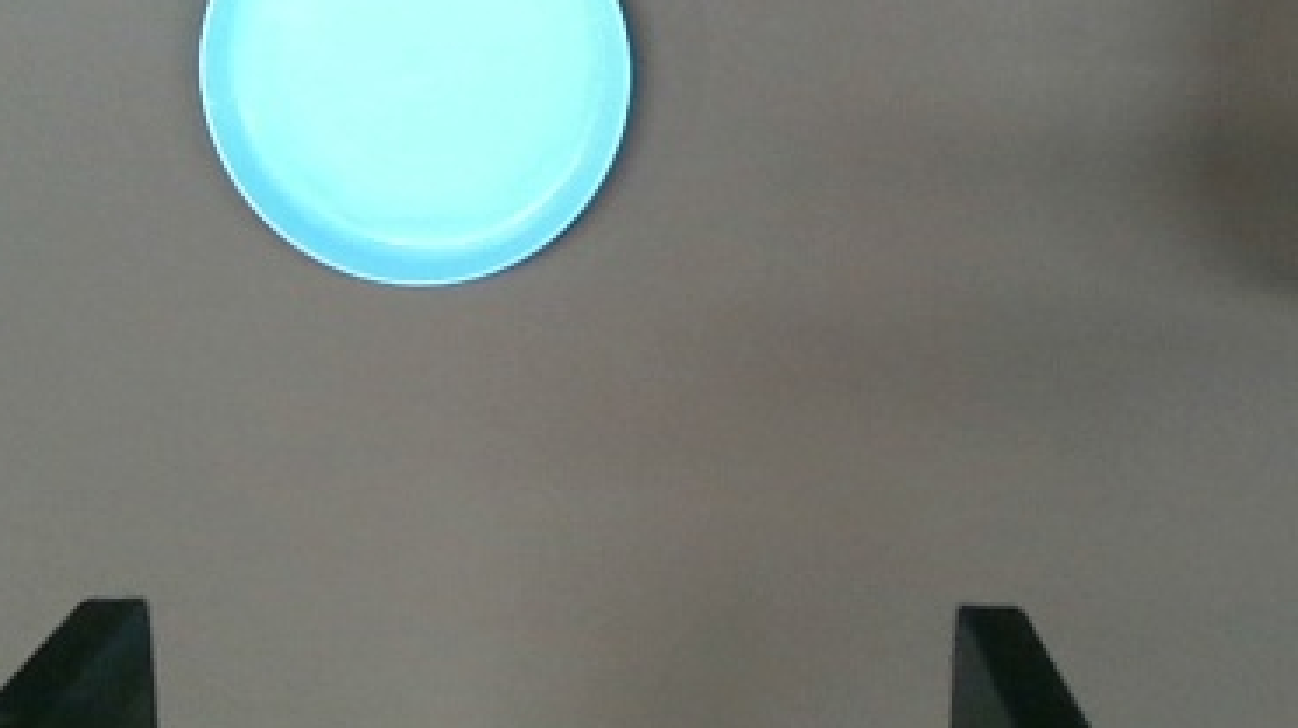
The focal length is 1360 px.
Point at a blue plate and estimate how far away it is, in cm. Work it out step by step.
Position in the image: (411, 47)
Edges: (201, 70), (628, 70)
Size in pixels = 628 - 201 = 427 px
Actual size ≈ 18.5 cm
Distance from the camera = focal length * actual size / size in pixels = 1360 * 18.5 / 427 = 58.9 cm
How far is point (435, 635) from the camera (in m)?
0.641
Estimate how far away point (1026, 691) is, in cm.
12.8
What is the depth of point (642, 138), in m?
0.603
